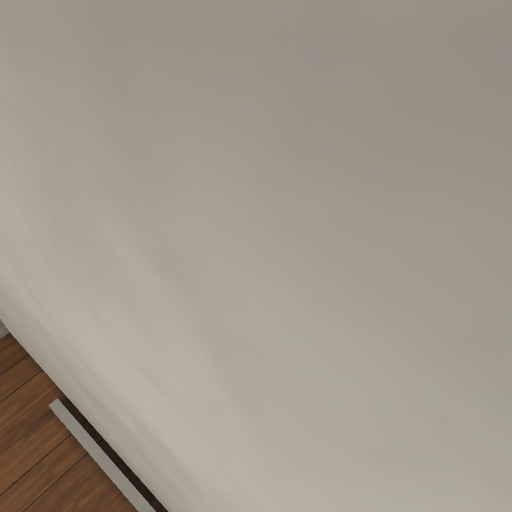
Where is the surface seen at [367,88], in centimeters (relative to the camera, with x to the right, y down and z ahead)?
(3.5, -5.3, 15.4)

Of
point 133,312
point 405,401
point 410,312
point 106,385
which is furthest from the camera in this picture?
point 106,385

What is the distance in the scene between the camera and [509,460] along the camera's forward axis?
215 mm

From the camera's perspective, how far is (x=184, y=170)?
26.6 cm

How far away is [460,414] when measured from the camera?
22.0 cm

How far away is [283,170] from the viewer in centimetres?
20.6

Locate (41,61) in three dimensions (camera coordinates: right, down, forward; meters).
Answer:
(-0.139, -0.126, 0.313)

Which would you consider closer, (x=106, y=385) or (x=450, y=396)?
(x=450, y=396)

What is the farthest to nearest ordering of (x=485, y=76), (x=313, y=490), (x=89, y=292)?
(x=89, y=292), (x=313, y=490), (x=485, y=76)

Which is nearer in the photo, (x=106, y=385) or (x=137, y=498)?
(x=106, y=385)

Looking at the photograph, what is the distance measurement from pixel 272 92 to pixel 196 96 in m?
0.049

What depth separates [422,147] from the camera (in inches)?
5.99

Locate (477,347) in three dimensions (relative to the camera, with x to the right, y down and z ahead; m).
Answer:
(0.086, 0.036, 0.187)

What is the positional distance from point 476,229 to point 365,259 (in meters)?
0.054

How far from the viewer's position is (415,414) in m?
0.247

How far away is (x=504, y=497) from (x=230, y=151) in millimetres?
213

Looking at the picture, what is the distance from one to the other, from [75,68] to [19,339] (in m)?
2.449

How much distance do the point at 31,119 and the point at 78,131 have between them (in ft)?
0.269

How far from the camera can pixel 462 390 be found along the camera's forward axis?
0.209 meters

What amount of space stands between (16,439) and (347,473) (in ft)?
7.926

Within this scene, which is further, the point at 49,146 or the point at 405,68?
the point at 49,146

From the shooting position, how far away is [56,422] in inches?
93.58

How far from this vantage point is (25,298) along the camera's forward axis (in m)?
1.171
